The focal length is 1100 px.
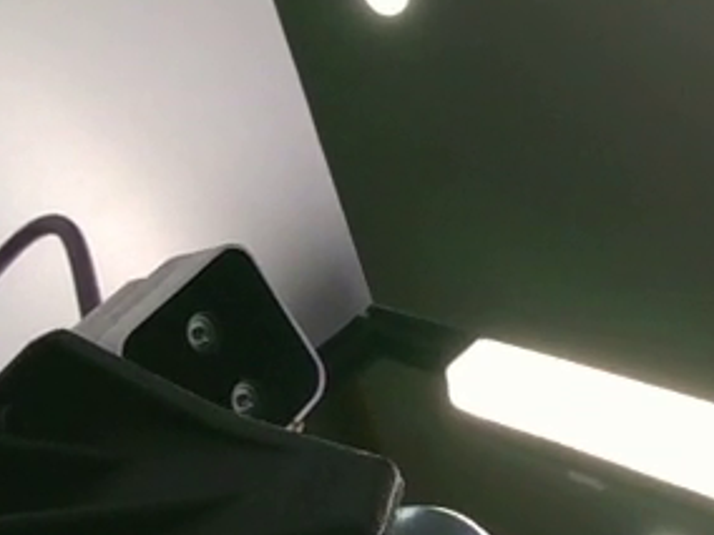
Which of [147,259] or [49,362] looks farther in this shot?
[147,259]

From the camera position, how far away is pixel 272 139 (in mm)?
826

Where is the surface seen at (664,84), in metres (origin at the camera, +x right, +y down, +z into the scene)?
(0.569, -0.340, 1.979)

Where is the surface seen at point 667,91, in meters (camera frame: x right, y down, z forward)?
(0.576, -0.327, 1.989)

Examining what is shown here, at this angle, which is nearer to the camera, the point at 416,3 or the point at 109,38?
the point at 109,38

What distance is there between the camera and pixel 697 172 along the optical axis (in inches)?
80.96

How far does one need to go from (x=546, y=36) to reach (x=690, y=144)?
1.141 ft

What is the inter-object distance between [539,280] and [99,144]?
6.330 ft

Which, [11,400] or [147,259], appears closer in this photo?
[11,400]

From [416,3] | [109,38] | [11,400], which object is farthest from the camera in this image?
[416,3]

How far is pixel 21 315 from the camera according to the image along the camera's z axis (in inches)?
28.01

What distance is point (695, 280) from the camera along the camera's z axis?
87.81 inches

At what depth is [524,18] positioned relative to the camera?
6.973ft

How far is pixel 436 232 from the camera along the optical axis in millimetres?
2718

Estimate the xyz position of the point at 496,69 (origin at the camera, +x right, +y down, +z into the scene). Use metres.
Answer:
(0.294, -0.418, 2.260)

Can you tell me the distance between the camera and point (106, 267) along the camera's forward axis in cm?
74.7

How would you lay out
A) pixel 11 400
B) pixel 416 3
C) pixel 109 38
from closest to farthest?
pixel 11 400 < pixel 109 38 < pixel 416 3

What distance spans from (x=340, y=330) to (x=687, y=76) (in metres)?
1.260

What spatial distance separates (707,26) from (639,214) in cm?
49.1

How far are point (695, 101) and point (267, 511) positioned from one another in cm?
195.0

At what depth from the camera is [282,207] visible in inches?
33.10

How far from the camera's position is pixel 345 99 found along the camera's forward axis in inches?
105.84

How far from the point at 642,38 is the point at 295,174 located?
4.247 feet
